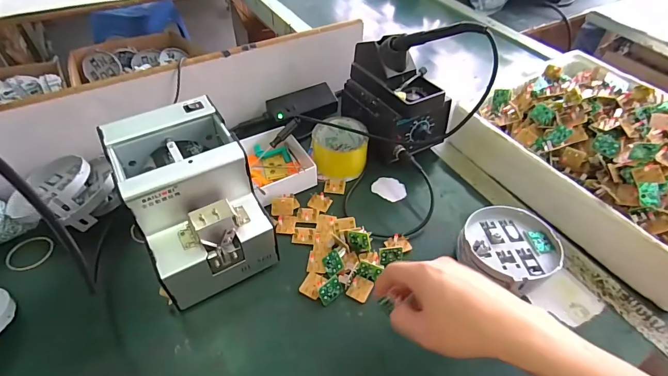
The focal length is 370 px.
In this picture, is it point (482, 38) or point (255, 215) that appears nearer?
point (255, 215)

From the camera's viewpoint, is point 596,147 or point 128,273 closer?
point 128,273

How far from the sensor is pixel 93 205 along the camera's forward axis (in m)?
0.47

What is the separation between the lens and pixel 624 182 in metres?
0.46

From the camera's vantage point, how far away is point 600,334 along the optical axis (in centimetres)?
41.4

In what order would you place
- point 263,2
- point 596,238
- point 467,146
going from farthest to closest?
point 263,2 → point 467,146 → point 596,238

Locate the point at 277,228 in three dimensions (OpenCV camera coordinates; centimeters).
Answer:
(-7.5, 5.4, 49.7)

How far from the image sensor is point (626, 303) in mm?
438

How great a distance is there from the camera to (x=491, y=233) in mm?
445

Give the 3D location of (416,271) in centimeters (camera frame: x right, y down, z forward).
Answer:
(7.4, 7.5, 33.1)

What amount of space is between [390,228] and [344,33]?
35.9 cm

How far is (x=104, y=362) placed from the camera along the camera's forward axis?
1.205 ft

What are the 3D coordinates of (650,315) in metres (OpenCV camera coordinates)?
(0.371, 0.149, 0.434)

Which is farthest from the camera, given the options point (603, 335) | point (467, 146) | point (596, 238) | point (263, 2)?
point (263, 2)

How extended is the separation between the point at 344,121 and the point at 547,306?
0.37 m

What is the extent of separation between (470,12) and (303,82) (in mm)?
673

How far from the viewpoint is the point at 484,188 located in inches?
21.92

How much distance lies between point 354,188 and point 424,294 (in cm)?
25.5

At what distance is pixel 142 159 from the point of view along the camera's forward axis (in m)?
0.43

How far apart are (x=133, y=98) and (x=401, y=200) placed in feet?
1.36

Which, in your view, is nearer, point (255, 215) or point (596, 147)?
point (255, 215)

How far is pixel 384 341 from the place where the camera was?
404mm

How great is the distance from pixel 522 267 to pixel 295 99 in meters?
0.44
